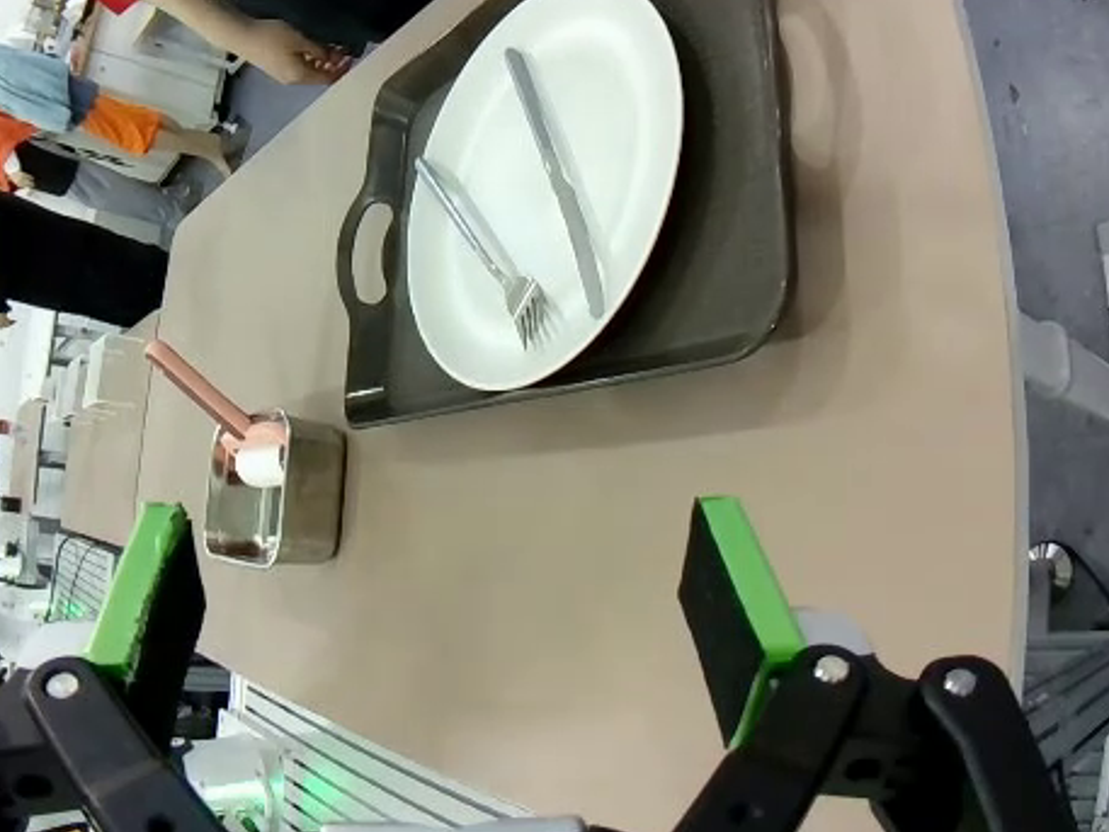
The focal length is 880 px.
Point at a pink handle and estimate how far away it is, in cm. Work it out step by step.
Position in the image: (158, 352)
Endpoints: (149, 346), (246, 430)
Apparent size = √((246 - 149)² + (430 - 346)²) = 128 px
Actual size ≈ 10.6 cm
Depth = focal length · actual size / apparent size = 880 · 10.6 / 128 = 72.9 cm
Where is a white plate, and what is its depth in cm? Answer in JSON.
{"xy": [590, 32], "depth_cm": 51.1}
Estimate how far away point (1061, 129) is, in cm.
106.2
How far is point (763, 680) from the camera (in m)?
0.10
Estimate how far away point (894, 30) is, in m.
0.35
